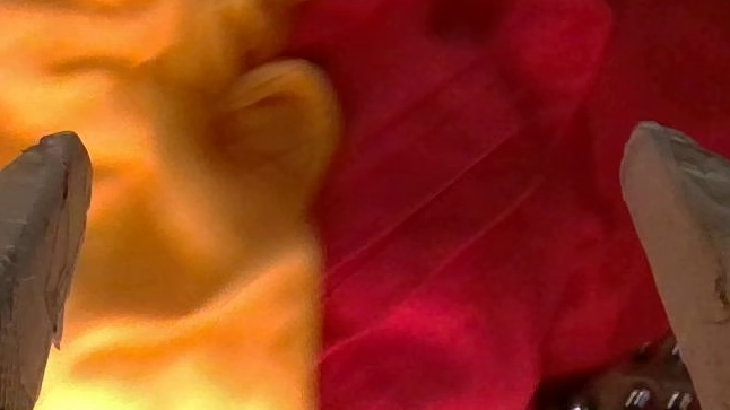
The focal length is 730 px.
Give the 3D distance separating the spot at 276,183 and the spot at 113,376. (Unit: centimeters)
5.3 centimeters
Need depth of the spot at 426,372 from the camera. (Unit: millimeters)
165 millimeters
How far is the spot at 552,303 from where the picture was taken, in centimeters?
17.1 centimeters
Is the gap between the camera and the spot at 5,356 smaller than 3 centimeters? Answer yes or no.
No
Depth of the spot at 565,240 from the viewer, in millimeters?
172 millimeters
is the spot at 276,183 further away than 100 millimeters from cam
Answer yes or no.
Yes
